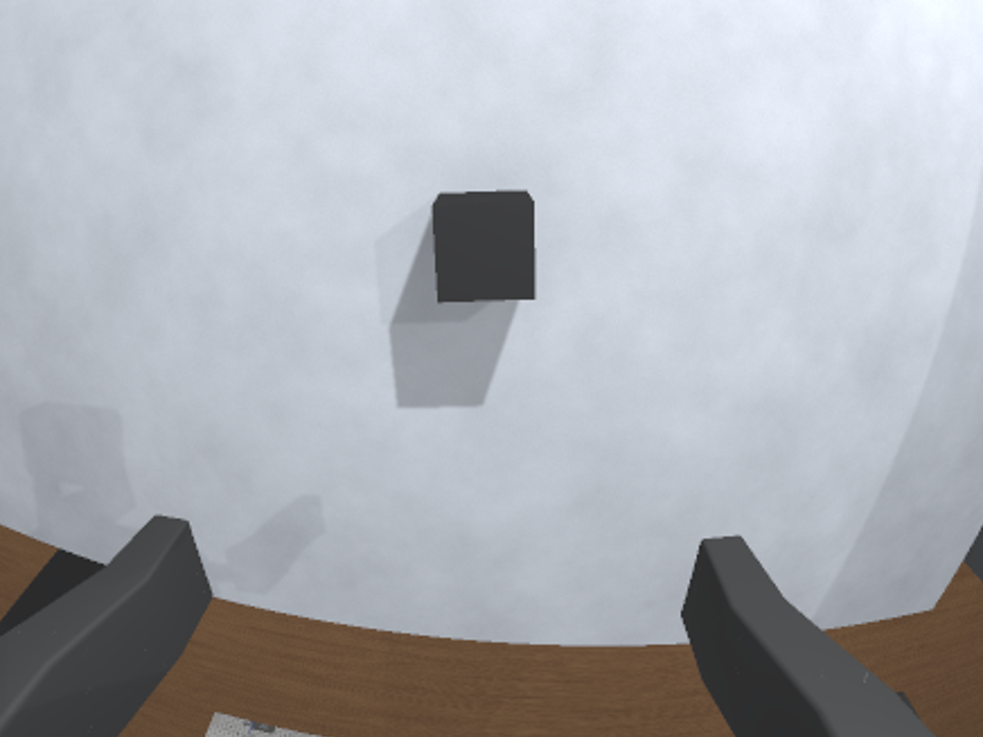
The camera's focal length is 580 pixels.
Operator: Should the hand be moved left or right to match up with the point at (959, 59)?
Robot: Pretty sure it's right.
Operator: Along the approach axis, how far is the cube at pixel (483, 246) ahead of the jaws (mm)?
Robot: I'd say 123mm.
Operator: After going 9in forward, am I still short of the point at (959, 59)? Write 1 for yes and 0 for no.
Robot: 0
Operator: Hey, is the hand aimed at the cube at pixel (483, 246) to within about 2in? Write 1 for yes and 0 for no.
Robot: 1
